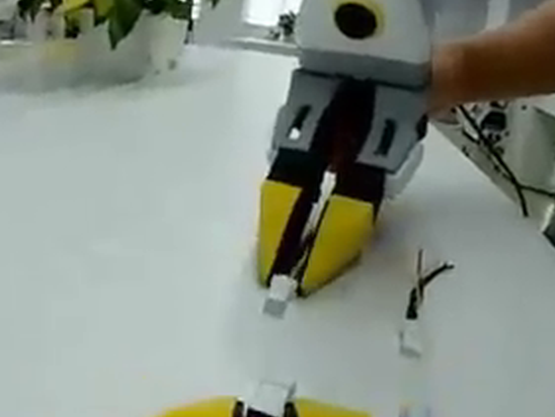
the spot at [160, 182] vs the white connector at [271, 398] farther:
spot at [160, 182]
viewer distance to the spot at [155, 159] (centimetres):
32.7
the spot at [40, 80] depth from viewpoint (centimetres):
58.0
